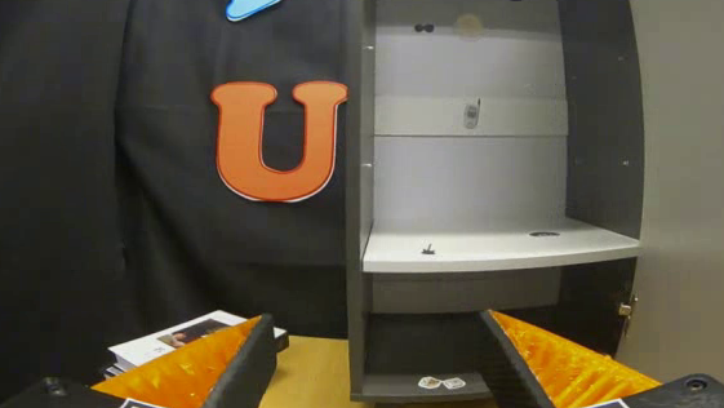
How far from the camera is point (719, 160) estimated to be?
0.269m

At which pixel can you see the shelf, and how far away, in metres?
(501, 248), 0.472 metres

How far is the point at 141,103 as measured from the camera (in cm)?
82.1

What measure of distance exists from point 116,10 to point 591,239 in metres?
1.056

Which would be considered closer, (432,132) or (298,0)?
(432,132)

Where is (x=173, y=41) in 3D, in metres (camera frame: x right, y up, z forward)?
(-0.448, 0.407, 0.820)

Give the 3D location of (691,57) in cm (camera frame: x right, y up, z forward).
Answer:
(32.3, 14.7, 28.4)

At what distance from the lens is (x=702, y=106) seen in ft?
0.925

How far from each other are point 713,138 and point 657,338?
25.8cm

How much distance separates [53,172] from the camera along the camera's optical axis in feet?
2.252

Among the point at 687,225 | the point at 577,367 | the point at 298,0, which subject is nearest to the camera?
the point at 577,367

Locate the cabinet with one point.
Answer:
[488,123]

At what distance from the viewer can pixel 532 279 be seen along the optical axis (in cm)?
67.9

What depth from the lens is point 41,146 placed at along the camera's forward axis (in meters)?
0.654

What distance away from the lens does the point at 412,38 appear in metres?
0.643

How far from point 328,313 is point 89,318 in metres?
0.565

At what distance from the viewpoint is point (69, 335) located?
73.0 cm

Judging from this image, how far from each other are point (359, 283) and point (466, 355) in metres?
0.242

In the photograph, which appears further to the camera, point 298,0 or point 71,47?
point 298,0
